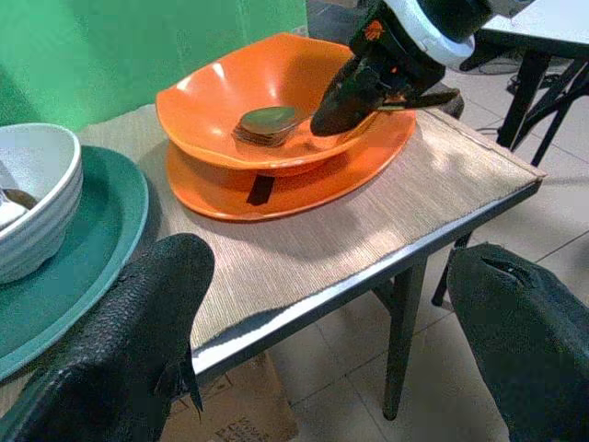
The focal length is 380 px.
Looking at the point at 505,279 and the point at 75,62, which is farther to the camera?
the point at 75,62

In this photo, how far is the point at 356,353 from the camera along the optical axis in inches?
32.41

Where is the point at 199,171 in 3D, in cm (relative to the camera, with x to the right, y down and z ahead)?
(-7.6, -3.8, 29.1)

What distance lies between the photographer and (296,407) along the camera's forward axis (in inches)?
30.64

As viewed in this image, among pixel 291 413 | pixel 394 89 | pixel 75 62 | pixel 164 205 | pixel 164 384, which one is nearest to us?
pixel 164 384

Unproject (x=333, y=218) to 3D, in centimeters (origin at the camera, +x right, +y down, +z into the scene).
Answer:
(2.4, -0.1, 25.8)

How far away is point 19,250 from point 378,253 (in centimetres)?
20.5

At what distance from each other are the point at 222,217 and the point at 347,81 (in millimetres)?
119

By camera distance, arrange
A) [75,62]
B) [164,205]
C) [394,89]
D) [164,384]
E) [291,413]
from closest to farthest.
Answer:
[164,384] < [394,89] < [164,205] < [75,62] < [291,413]

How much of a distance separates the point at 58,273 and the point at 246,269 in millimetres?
127

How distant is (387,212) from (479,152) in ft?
0.308

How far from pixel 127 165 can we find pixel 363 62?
0.186 m

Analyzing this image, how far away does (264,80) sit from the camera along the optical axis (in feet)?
1.137

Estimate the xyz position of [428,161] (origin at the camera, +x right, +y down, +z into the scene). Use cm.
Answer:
(9.8, -4.5, 28.6)

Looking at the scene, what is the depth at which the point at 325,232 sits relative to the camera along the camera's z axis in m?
0.251

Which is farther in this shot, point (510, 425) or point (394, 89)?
point (394, 89)

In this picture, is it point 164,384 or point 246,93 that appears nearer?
point 164,384

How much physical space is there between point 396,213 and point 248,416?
44.8 cm

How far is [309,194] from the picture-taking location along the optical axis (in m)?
0.265

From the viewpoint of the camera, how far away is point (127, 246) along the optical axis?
22.9cm

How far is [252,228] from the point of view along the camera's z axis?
0.852ft

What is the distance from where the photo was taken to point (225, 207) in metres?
0.263

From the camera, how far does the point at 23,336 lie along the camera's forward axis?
0.728ft
